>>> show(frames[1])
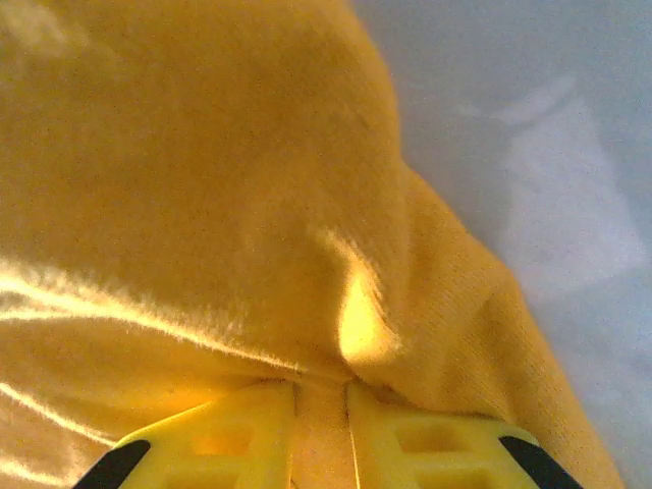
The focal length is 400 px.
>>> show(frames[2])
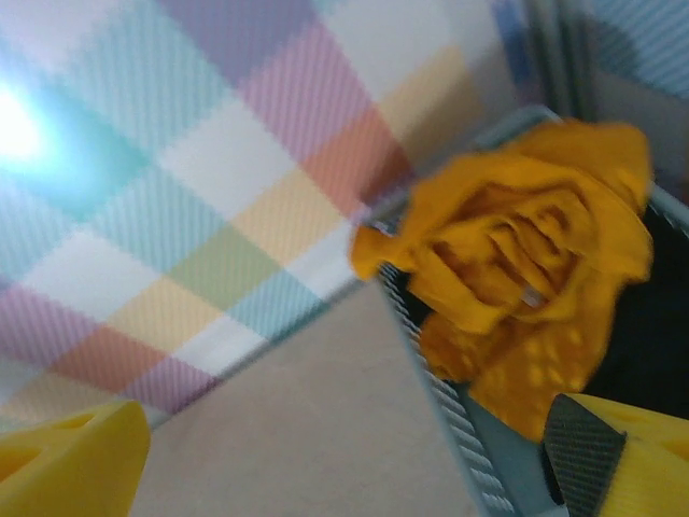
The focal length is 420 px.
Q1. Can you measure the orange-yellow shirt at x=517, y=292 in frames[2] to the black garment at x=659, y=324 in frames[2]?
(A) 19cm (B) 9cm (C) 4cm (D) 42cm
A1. (B) 9cm

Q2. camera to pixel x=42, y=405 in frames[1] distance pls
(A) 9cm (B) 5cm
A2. (A) 9cm

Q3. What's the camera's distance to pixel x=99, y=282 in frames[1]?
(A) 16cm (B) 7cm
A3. (B) 7cm

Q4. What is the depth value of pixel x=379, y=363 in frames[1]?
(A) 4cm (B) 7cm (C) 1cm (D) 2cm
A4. (B) 7cm

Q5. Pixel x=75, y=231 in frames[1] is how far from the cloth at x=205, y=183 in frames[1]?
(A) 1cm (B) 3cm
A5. (B) 3cm

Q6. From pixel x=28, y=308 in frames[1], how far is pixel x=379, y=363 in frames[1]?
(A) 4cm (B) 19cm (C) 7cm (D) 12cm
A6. (C) 7cm

